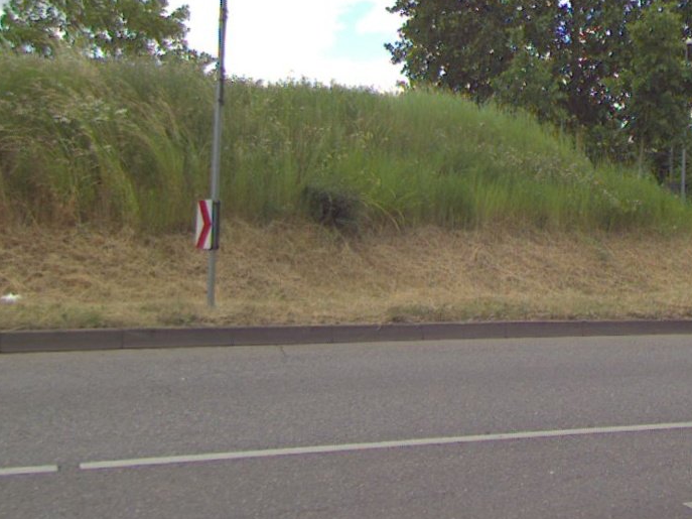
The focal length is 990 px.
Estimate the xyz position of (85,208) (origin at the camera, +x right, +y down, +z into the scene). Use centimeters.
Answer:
(-319, -62, 1268)

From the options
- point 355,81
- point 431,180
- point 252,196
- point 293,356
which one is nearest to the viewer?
point 293,356

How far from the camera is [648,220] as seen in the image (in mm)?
16973

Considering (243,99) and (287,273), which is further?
(243,99)

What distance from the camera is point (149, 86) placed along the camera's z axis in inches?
579

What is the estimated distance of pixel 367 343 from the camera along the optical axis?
9301 millimetres

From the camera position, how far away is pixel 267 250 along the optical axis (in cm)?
1324

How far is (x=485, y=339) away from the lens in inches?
385

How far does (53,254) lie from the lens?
39.0 feet

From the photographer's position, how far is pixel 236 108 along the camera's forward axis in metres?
15.4

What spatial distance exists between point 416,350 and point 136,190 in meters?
5.42

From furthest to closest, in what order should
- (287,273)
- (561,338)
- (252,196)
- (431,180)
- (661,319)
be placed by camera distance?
(431,180) → (252,196) → (287,273) → (661,319) → (561,338)

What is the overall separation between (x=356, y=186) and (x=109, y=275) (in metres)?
3.94

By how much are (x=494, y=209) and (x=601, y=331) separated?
5263mm

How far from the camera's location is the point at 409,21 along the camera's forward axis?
117 ft

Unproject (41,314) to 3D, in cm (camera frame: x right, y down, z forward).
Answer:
(-267, 46, 920)

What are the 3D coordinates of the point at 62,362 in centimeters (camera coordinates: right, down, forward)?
(-216, 75, 798)

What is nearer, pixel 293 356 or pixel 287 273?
pixel 293 356

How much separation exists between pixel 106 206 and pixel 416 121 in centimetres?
619

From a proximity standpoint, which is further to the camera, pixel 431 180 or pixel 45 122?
pixel 431 180

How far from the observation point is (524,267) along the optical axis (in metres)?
14.5

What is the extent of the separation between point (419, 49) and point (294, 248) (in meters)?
24.1

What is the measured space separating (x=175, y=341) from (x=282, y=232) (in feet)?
15.2
